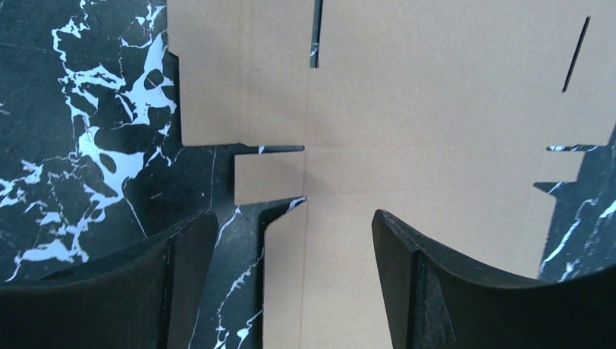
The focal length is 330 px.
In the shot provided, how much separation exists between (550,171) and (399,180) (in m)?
0.14

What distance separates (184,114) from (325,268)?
0.12 meters

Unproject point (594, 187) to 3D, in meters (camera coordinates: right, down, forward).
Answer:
(0.255, 0.011, 0.289)

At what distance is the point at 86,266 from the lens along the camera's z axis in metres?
0.08

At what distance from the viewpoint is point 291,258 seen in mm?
197

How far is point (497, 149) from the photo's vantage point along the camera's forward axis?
23.2cm

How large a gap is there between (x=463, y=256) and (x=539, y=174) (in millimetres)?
219

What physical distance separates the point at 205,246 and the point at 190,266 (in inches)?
0.74

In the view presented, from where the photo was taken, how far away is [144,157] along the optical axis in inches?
5.99

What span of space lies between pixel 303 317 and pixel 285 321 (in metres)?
0.01

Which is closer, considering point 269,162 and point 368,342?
point 269,162

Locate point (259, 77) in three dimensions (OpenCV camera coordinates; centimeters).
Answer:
(-2.4, -4.7, 16.0)

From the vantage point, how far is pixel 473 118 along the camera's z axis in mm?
216

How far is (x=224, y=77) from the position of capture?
15.3cm

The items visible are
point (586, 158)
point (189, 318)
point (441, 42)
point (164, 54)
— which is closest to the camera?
point (189, 318)

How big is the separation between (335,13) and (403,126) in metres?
0.08

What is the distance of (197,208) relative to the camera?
0.17 metres

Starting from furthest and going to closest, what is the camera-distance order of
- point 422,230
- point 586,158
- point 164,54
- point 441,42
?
point 586,158, point 422,230, point 441,42, point 164,54

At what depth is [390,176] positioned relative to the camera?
205 mm

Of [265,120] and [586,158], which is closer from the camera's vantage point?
[265,120]

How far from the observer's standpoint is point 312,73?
0.554 feet

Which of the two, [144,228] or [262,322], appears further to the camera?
[262,322]

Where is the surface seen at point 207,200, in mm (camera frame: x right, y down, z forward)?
(-52, 13, 169)
